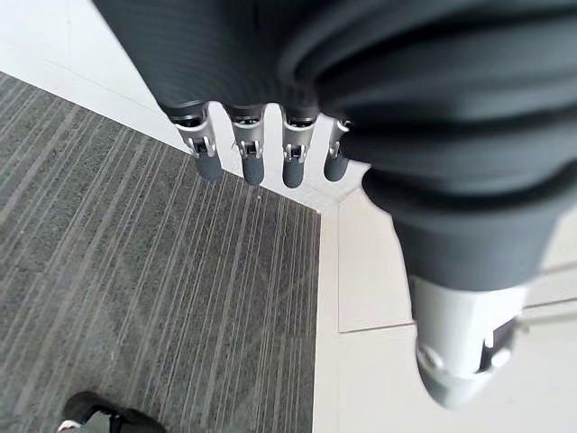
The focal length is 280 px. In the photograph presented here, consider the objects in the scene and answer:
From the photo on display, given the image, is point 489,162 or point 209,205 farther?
point 209,205

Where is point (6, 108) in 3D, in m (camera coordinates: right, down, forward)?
(-0.595, -0.257, 0.571)

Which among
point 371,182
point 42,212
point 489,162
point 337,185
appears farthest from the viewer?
point 337,185

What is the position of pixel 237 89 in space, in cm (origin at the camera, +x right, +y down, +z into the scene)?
(-1.6, -3.9, 7.7)

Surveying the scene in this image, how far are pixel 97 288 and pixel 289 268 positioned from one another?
43.8 centimetres

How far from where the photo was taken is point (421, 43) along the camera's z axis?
0.138ft

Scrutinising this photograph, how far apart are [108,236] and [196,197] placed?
21.6 cm

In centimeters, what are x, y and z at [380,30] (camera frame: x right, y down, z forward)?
(1.4, -3.2, 4.5)

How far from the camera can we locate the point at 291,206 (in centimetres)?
87.3

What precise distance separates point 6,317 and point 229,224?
1.456ft

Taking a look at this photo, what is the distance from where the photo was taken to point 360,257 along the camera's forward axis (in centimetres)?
69.6

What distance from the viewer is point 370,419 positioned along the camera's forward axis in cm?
52.4

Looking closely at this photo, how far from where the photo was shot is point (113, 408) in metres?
0.472

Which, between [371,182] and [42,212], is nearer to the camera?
[371,182]

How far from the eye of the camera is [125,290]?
22.16 inches

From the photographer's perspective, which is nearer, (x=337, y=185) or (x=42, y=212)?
(x=42, y=212)

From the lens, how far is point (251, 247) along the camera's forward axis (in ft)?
2.445

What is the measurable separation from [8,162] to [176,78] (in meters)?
0.706

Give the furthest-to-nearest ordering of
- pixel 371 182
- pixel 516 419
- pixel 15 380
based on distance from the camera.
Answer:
pixel 15 380 > pixel 516 419 > pixel 371 182

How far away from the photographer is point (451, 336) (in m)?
0.061

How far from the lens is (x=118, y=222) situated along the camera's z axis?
23.71 inches

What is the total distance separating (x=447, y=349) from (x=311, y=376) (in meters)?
0.715

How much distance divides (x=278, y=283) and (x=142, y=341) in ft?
1.079
